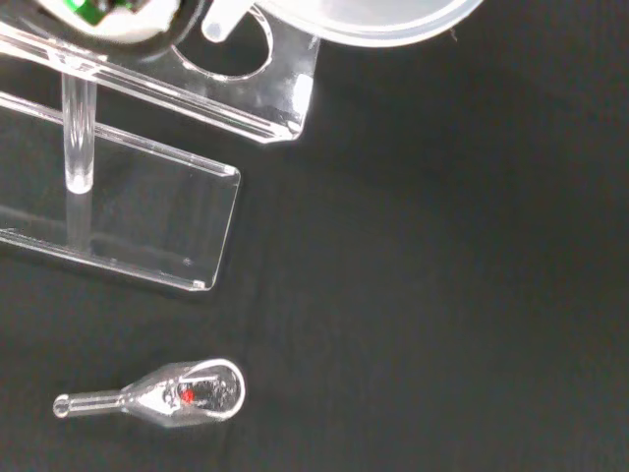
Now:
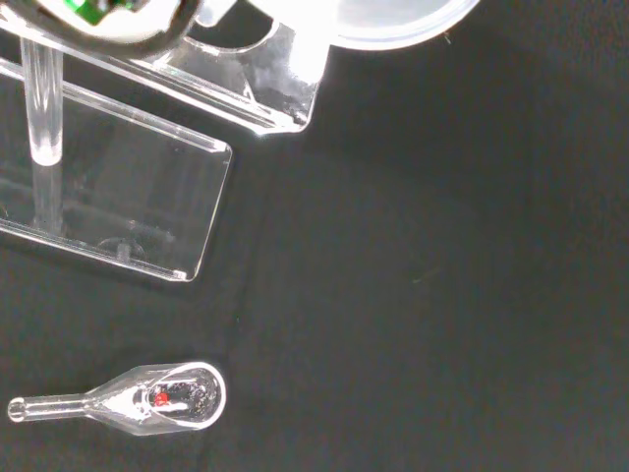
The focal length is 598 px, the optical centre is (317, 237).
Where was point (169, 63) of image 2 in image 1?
[186, 89]
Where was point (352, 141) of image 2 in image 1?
[348, 161]
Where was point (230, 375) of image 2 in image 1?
[247, 371]
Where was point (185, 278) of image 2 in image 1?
[204, 287]
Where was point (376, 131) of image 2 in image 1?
[370, 151]
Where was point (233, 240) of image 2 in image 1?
[245, 253]
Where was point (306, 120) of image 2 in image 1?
[299, 129]
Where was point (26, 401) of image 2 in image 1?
[69, 398]
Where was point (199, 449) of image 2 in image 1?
[223, 440]
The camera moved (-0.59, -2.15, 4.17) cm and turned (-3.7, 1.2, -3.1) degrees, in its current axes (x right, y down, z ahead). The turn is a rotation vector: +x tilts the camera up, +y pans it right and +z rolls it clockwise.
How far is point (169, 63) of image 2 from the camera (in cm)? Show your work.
In image 1: (186, 89)
Lens distortion: small
With the camera's turn undone = (186, 89) rotated by (3.7, -1.2, 3.1) degrees = (180, 39)
Shift in y = 39 - 63 = -24 px
Pixels from centre = 39 - 237 = -198 px
Depth = (focal length * move down - pixels from centre * move ahead) / shift = (598 * (-2.15) - (-198) * 4.17) / (-24) = (-1285.7 - (-825.66)) / (-24) = -460.04 / (-24) = 19.2 cm
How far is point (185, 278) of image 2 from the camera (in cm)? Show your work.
In image 1: (204, 287)
Lens distortion: small
With the camera's turn undone = (204, 287) rotated by (3.7, -1.2, 3.1) degrees = (190, 242)
Shift in y = 242 - 278 = -36 px
Pixels from centre = 242 - 237 = 5 px
Depth = (focal length * move down - pixels from centre * move ahead) / shift = (598 * (-2.15) - 5 * 4.17) / (-36) = (-1285.7 - 20.85) / (-36) = -1306.55 / (-36) = 36.3 cm
